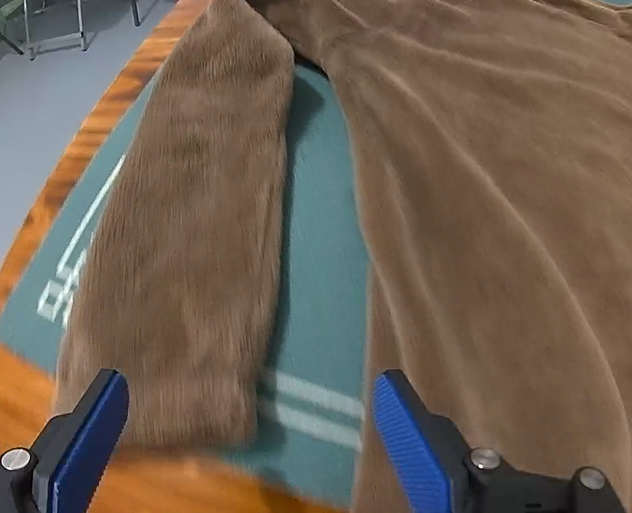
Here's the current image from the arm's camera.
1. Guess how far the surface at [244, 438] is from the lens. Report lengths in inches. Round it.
~6 inches.
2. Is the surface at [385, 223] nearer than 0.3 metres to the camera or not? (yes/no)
Yes.
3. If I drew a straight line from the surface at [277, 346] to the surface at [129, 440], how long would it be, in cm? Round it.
~8 centimetres.
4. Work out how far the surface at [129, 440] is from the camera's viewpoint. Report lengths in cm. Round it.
~16 centimetres.
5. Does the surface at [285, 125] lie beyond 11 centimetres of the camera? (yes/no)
Yes.
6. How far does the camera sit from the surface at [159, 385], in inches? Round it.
~7 inches.
